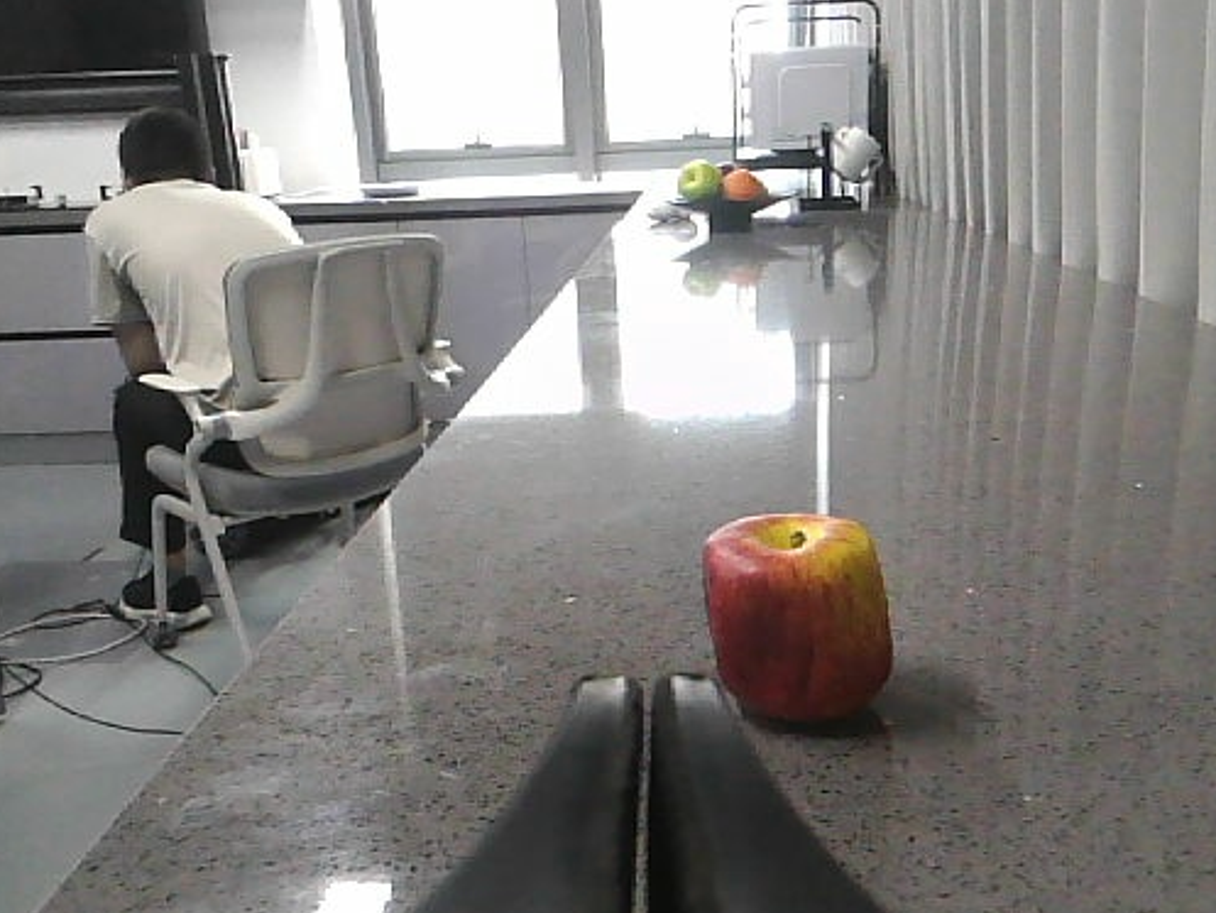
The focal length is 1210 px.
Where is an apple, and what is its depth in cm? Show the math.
Location: (801, 618)
Edge pixels: (788, 514), (809, 724)
Size in the image = √((809 − 788)² + (724 − 514)²) = 211 px
Actual size ≈ 7.6 cm
Distance = focal length × actual size / size in the image = 1210 × 7.6 / 211 = 43.6 cm
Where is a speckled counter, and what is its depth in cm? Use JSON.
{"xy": [1141, 720], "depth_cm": 41.8}
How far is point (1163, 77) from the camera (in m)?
1.214
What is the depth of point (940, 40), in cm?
230.1
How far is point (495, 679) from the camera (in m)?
0.476
